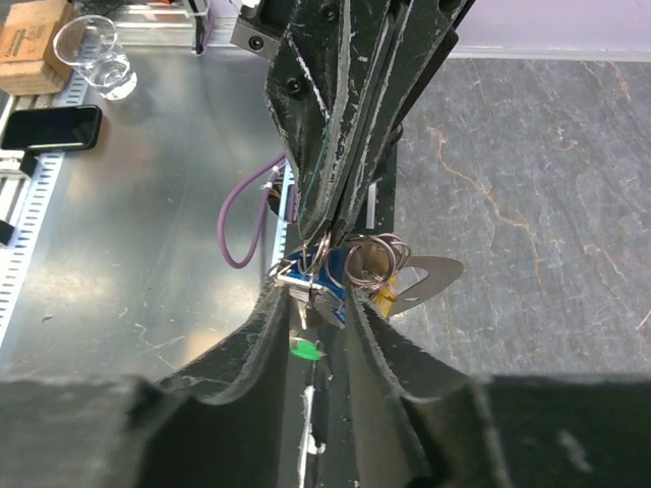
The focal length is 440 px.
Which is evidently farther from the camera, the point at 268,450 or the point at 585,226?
the point at 585,226

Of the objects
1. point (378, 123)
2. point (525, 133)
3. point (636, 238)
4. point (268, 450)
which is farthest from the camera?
point (525, 133)

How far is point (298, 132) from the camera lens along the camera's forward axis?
0.16 m

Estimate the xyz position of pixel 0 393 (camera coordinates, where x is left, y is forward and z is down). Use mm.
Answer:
(25, 33, 12)

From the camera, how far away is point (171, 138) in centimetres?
64.7

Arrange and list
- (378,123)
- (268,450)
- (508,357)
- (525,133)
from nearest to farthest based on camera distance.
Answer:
(268,450)
(378,123)
(508,357)
(525,133)

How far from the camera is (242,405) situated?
0.07 metres

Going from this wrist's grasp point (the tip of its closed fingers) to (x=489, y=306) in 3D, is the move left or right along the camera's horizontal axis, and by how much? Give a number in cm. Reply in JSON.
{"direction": "right", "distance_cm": 20.4}

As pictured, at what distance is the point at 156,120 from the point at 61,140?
14.1cm

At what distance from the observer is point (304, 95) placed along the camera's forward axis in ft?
0.54

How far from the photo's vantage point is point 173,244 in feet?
1.93

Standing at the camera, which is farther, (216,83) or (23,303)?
(216,83)

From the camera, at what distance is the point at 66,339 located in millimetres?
551

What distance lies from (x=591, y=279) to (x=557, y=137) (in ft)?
0.67

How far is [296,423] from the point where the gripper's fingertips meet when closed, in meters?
0.40

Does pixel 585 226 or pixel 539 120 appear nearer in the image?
pixel 585 226

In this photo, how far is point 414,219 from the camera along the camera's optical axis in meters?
0.58

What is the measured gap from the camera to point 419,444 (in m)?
0.05

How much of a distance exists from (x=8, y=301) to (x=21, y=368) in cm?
9.5

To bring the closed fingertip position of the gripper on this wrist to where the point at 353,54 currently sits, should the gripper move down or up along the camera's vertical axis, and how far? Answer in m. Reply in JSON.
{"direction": "up", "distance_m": 0.071}

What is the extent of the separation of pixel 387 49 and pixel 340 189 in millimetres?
42

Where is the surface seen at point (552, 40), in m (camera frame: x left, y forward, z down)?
(-0.350, 0.673, -0.314)

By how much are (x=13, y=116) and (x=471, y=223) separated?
70.0 centimetres

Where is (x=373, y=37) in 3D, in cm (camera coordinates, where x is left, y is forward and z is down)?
(-1.4, 12.5, -5.9)

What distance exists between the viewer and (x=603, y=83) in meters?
0.64

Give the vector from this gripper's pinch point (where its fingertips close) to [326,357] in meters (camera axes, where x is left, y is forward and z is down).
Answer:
(-0.004, 0.374, 0.118)

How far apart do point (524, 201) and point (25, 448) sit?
2.043 feet
